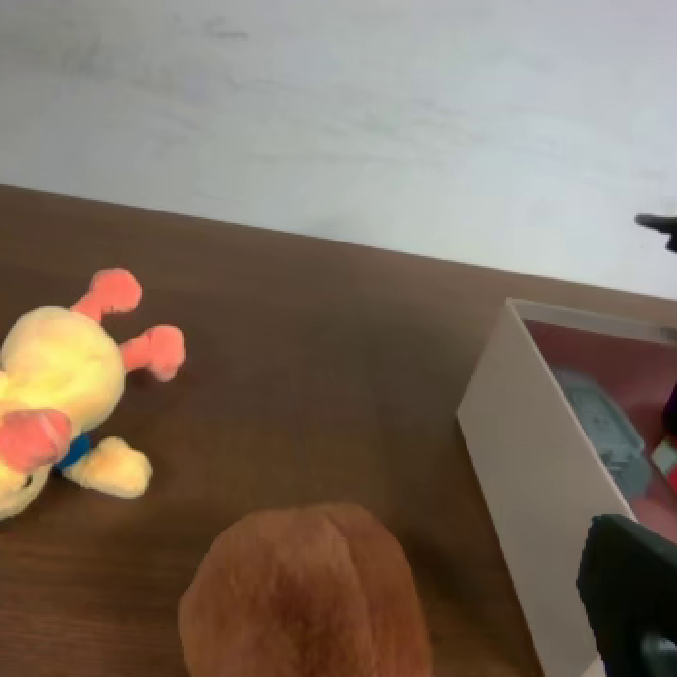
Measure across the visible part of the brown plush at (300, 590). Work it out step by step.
Real size ≈ 7.9 cm
Edges: (187, 590), (414, 590)
Size in the image = 414 − 187 = 227 px
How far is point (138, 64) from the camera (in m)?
0.55
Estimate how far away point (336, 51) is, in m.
0.54
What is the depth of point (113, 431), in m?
0.34
